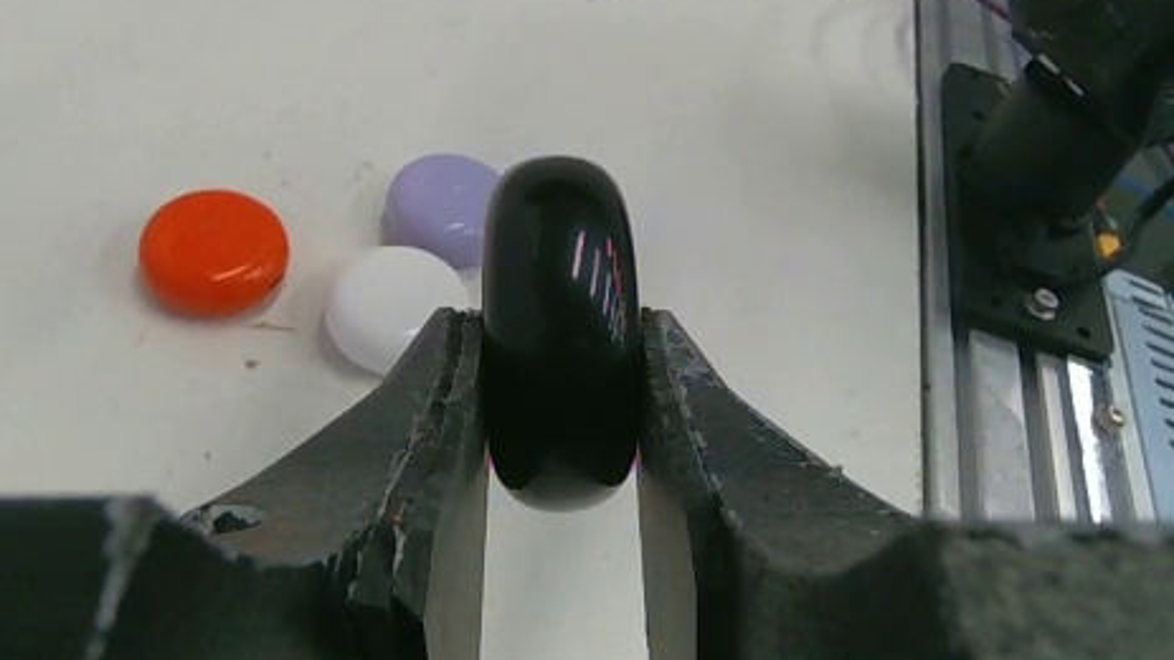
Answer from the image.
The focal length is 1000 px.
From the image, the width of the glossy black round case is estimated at 2.0 cm.
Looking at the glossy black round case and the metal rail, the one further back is the metal rail.
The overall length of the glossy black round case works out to 4.6 cm.
